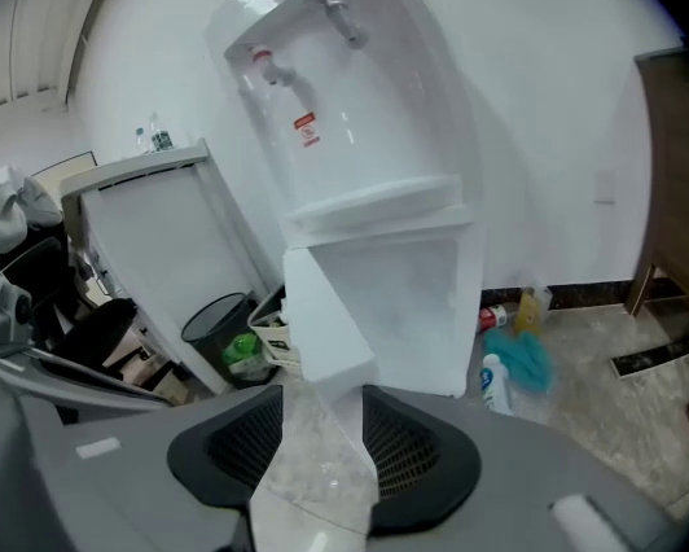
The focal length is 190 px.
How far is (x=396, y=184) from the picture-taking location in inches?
8.88

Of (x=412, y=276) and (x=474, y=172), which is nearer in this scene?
(x=474, y=172)

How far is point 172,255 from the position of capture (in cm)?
46.3

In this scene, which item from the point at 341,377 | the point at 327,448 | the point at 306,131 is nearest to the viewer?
the point at 341,377

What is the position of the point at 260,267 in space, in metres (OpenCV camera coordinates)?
(-0.339, -0.037, 0.753)

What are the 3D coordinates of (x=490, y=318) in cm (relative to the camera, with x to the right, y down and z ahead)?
(41.0, 11.2, 48.5)

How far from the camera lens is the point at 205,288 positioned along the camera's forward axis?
56.1 centimetres

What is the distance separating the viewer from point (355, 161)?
0.772 feet

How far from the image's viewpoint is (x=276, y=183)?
0.267 meters

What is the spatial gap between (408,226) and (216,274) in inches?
25.96

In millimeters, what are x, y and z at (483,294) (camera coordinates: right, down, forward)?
(417, 52, 531)

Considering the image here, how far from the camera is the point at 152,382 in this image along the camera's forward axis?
489 mm

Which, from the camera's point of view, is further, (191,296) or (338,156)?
(191,296)

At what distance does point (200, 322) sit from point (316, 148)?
60.9cm

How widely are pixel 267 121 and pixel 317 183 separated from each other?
121mm

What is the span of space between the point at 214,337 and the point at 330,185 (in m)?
0.471

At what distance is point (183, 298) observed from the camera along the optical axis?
483 millimetres

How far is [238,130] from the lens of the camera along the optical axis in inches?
18.58

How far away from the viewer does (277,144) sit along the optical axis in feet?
0.805

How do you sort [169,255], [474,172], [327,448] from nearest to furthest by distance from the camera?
[474,172], [327,448], [169,255]

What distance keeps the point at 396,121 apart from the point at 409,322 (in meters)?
0.298

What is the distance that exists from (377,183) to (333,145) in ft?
0.250

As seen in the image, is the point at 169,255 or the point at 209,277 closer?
the point at 169,255
